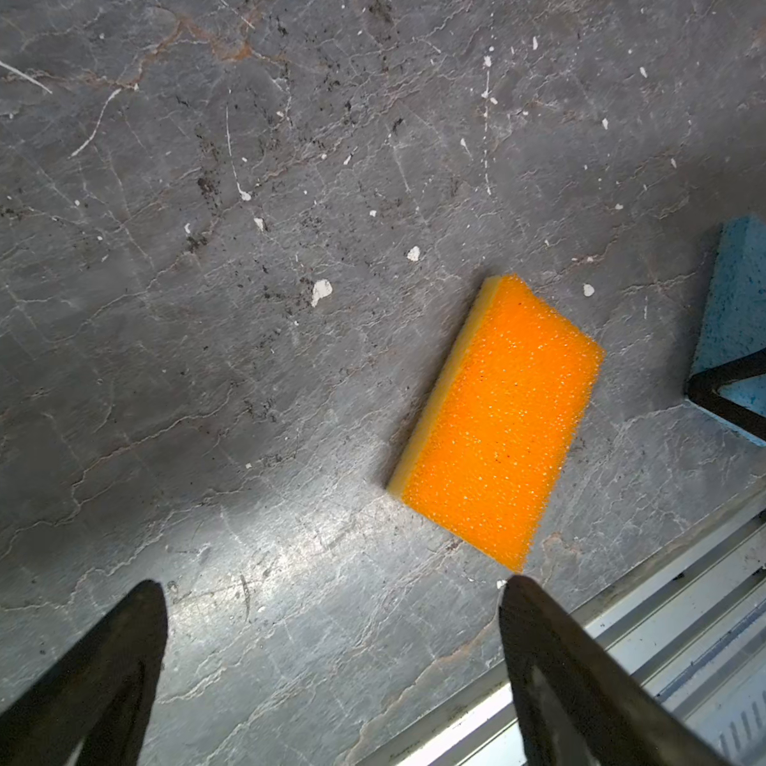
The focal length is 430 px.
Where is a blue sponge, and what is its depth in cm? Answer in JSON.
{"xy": [764, 283], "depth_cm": 26.8}
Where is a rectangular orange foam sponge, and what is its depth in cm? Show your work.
Position in the image: (474, 477)
Endpoints: (452, 532), (556, 311)
Size in the image = sqrt((556 - 452)^2 + (532 - 311)^2) = 244 px
True size ≈ 11.1 cm
Distance = focal length * true size / size in the image = 430 * 11.1 / 244 = 19.6 cm
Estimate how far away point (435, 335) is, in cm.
21.4
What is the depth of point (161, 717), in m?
0.167
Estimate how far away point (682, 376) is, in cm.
26.7
